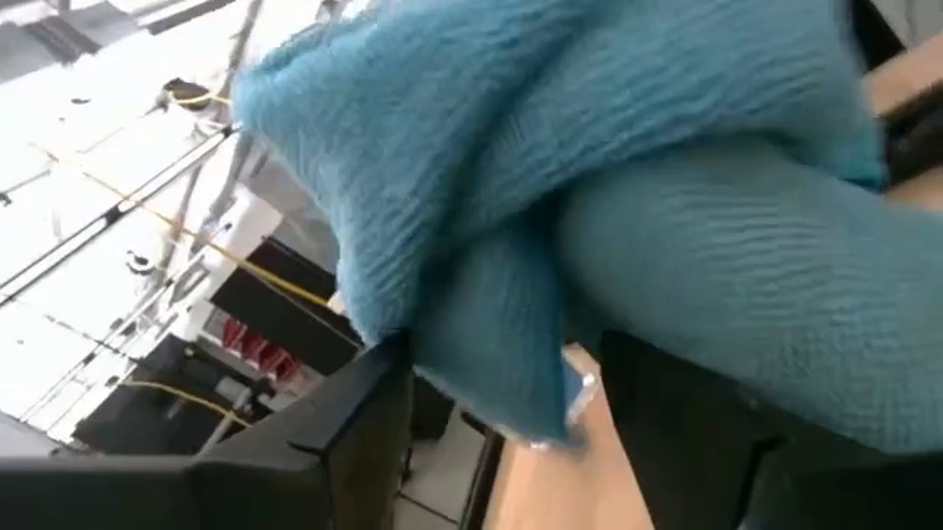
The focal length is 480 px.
- fingertips to the blue towel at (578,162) under 1 inch?
- No.
